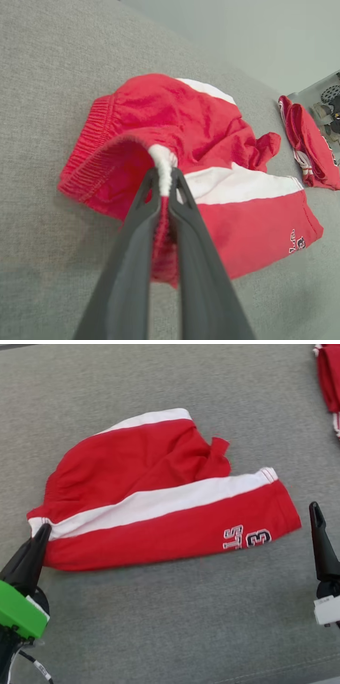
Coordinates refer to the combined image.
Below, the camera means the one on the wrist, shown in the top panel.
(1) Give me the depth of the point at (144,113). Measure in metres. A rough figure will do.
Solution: 0.20 m
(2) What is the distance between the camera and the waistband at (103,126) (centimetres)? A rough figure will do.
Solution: 17 cm
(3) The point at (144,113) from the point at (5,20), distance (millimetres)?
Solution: 141 mm
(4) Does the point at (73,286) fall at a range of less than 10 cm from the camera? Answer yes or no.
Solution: No
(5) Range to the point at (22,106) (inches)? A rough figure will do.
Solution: 6 in
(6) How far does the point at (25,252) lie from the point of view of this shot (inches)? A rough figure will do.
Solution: 5 in
